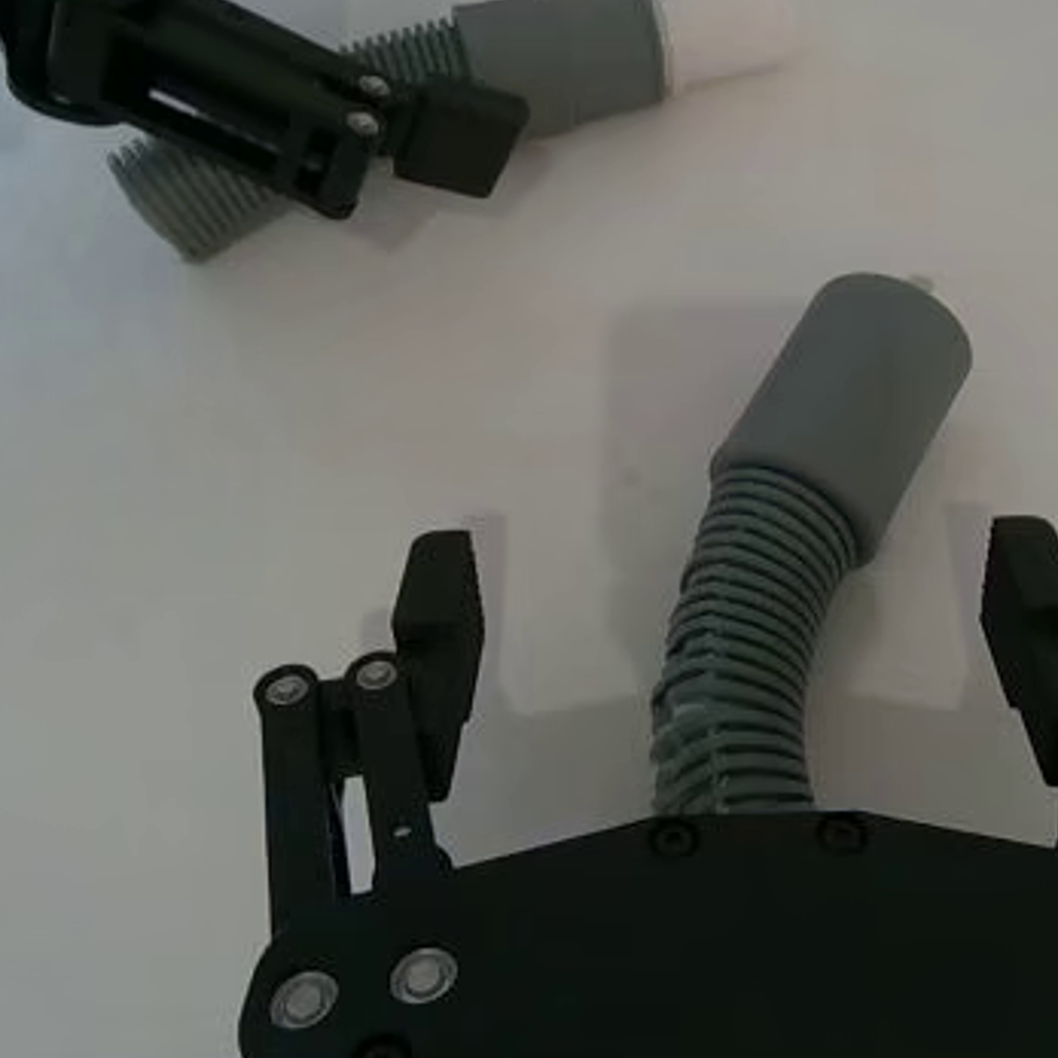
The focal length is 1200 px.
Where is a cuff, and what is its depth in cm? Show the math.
Location: (879, 385)
Opposite edges: (776, 360), (932, 445)
Size in pixels = √((932 − 776)² + (445 − 360)²) = 178 px
True size ≈ 2.6 cm
Distance = focal length × true size ÷ size in pixels = 1200 × 2.6 ÷ 178 = 17.5 cm
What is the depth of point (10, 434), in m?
0.219
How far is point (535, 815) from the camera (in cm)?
17.9
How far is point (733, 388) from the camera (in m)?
0.214
